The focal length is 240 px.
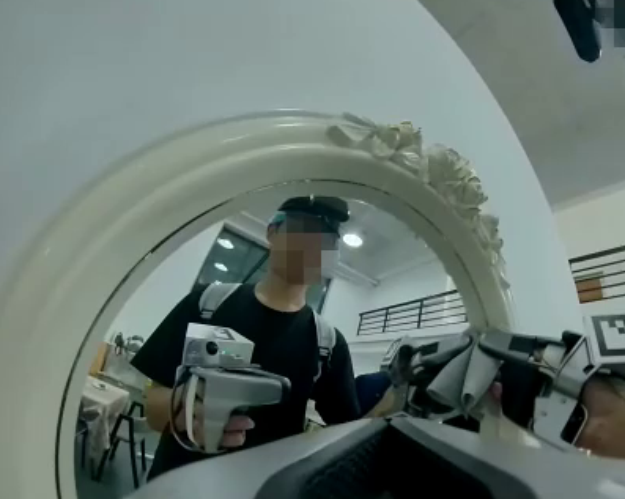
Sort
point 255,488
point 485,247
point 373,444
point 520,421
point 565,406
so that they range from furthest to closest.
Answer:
point 485,247 → point 520,421 → point 565,406 → point 373,444 → point 255,488

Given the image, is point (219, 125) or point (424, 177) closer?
point (219, 125)

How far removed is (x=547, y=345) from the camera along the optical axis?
0.520 ft

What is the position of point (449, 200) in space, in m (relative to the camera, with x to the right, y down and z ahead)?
(0.154, -0.063, 0.247)

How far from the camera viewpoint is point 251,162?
0.515ft

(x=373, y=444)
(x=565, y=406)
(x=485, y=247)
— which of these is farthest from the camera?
(x=485, y=247)

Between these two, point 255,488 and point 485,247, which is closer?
point 255,488

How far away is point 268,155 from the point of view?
0.532 feet

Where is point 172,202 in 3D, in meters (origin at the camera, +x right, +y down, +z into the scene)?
(-0.078, -0.027, 0.133)

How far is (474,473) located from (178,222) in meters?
0.19

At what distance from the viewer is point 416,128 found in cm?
22.1

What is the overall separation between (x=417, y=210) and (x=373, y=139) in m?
0.10

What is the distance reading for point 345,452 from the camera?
0.210ft

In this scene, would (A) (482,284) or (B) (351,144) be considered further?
(A) (482,284)

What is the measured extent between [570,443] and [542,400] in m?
0.05

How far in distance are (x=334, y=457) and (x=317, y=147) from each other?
19.0cm

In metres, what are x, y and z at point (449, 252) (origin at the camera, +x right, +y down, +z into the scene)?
(0.181, -0.001, 0.285)

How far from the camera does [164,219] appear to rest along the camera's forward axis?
137 mm

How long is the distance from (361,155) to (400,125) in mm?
60

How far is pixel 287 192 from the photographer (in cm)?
20.9

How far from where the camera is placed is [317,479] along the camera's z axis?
5.3 cm

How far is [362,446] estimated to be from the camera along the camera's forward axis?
70 mm

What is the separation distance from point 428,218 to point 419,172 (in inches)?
2.55
